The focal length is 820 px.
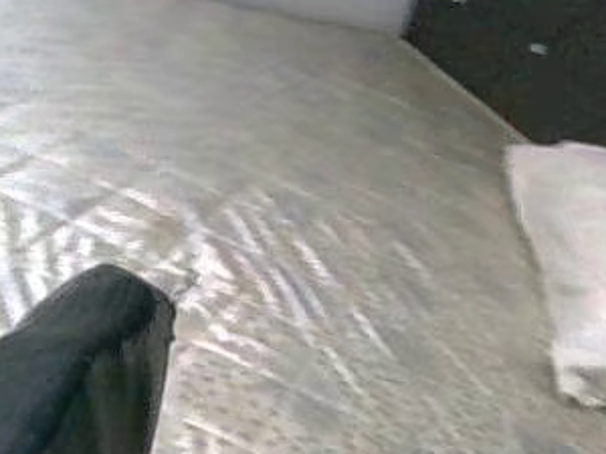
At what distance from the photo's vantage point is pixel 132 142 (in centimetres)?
103.6

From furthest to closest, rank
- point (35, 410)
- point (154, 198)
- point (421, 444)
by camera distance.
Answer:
point (154, 198) > point (421, 444) > point (35, 410)

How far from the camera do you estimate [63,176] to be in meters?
0.915

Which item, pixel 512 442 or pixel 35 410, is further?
pixel 512 442

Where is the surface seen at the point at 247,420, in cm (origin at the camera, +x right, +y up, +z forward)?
(-4.6, -16.6, 69.3)

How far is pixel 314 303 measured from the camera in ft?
2.840

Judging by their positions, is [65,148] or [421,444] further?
[65,148]

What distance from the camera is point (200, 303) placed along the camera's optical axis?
804 millimetres

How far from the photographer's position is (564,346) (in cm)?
86.1

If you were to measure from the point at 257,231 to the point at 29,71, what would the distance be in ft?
1.292

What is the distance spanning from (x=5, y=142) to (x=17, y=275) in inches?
9.40

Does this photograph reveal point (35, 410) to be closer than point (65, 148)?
Yes

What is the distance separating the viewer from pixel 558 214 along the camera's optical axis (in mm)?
1067

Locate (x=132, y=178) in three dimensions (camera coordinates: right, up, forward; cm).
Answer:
(-19.4, 5.4, 96.1)

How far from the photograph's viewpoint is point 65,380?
0.072m

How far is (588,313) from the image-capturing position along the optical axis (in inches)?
34.58

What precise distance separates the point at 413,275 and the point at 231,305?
0.866 feet

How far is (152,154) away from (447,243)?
1.306ft

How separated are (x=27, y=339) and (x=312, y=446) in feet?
2.090

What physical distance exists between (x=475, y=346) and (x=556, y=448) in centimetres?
15.5

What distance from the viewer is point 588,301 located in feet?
2.932

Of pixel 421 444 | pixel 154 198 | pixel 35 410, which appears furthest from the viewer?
pixel 154 198

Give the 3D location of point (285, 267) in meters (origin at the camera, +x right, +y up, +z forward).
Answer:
(-0.017, -0.046, 0.908)
